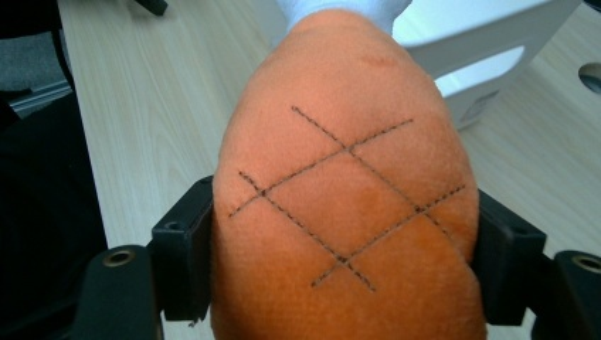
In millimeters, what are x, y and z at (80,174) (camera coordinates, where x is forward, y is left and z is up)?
(390, 280, -7)

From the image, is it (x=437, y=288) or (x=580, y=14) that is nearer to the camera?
(x=437, y=288)

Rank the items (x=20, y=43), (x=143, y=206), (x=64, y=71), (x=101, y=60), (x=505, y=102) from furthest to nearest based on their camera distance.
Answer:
(x=20, y=43), (x=64, y=71), (x=101, y=60), (x=505, y=102), (x=143, y=206)

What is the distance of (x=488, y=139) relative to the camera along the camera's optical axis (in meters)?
0.298

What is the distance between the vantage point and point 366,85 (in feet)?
0.232

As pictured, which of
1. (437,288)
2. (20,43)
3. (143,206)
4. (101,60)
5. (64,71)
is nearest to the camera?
(437,288)

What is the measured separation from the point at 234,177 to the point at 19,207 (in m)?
0.423

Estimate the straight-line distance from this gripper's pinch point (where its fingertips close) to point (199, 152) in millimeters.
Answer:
218

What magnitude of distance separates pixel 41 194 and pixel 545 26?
0.517m

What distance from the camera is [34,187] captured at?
1.229ft

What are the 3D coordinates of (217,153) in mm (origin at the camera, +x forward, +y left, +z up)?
(298, 80, 16)

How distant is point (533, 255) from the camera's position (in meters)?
0.065

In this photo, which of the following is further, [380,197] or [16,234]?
[16,234]

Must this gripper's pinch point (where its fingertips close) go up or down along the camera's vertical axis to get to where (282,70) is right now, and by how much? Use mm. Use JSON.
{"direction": "up", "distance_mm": 31}

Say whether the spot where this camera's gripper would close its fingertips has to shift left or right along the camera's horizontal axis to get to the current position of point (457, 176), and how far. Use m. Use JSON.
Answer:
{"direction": "right", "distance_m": 0.027}

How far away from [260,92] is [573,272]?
0.076 metres

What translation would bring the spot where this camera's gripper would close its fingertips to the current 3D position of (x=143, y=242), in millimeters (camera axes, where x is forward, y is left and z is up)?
(148, 141, -56)

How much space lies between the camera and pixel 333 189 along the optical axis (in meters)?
0.067

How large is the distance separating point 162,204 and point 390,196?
0.255 metres

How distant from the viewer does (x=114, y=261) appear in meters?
0.065

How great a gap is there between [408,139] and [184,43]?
14.72 inches

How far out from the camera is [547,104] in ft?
1.029

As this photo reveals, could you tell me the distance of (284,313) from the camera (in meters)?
0.065

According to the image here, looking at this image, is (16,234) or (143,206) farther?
(16,234)

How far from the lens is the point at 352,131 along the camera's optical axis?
68 millimetres

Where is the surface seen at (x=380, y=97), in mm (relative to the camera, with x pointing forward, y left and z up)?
(70, -18, 17)

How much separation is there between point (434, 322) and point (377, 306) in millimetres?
13
